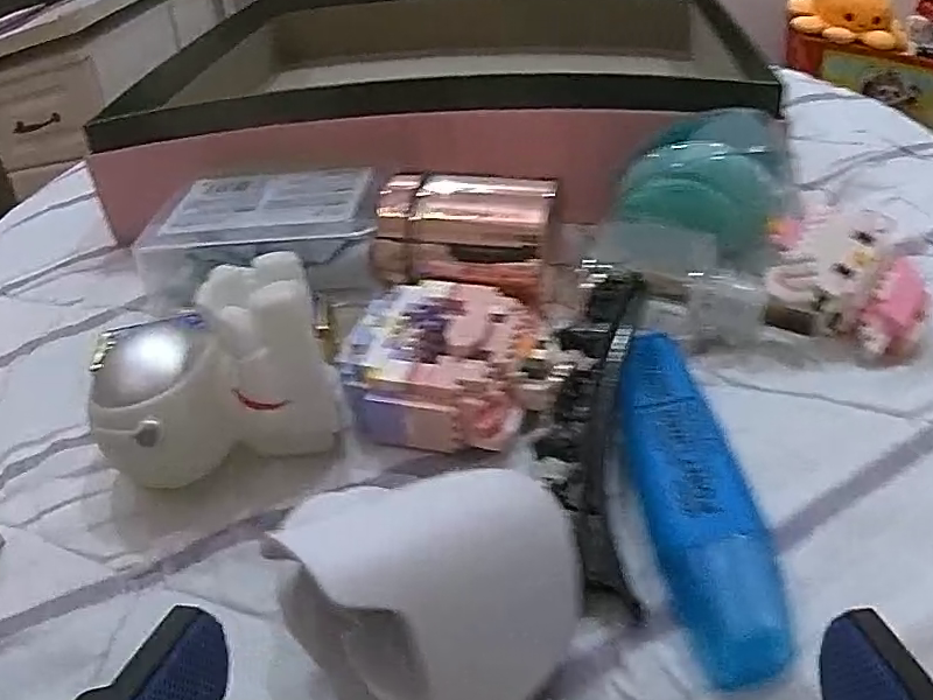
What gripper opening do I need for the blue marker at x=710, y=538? 25 millimetres.
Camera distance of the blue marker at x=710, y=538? 146 millimetres.
